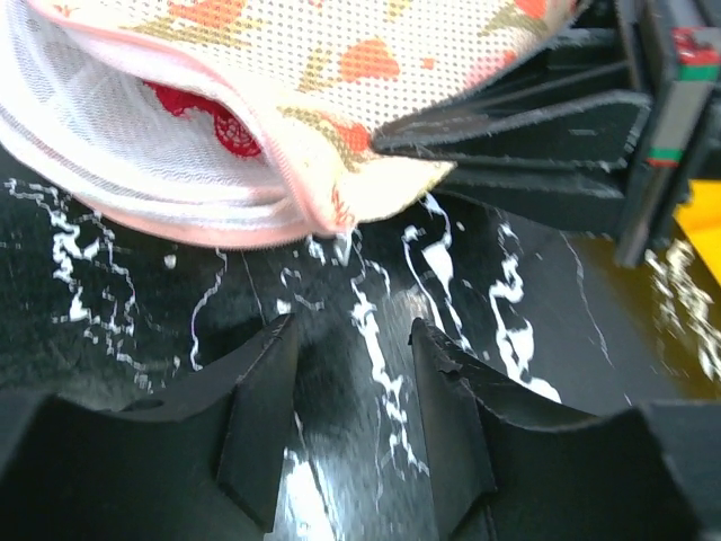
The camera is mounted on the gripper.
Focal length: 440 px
> Looking down from my wrist, is the bra located at (214, 124) off to my left? (yes/no)
yes
> Relative to the gripper, how far over to the left or right is the laundry bag located at (372, 45)?
Probably 0.5 centimeters right.
> The laundry bag located at (372, 45): how far in front of the fingers, along the direction the hand points?
The laundry bag located at (372, 45) is 8.2 centimeters ahead.
> how far do the fingers have to go forward to get to the bra located at (214, 124)
That'd be 4.5 centimeters.
